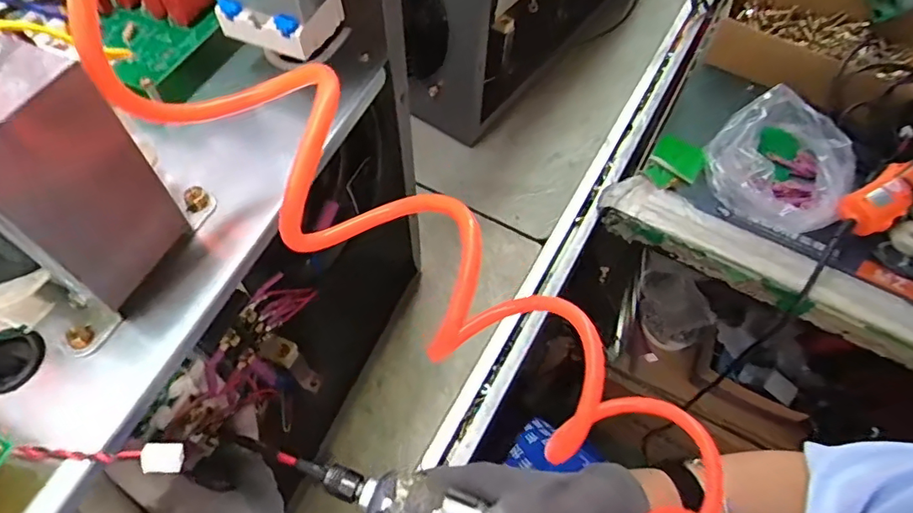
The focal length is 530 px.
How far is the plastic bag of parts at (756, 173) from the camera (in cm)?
60.2
